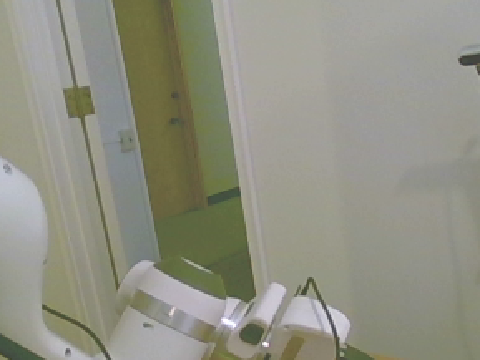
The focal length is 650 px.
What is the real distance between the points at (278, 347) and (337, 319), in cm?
7.8
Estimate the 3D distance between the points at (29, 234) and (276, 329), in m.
0.290
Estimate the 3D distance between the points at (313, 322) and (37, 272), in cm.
29.0
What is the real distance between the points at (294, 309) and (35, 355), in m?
0.270
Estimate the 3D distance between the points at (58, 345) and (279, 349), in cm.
25.2
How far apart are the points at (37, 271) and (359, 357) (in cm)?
36.6
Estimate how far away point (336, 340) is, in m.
0.703
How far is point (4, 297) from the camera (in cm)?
52.3
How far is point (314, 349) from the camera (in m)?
0.721
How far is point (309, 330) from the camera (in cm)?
70.1
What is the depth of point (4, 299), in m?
0.524
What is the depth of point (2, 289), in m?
0.519
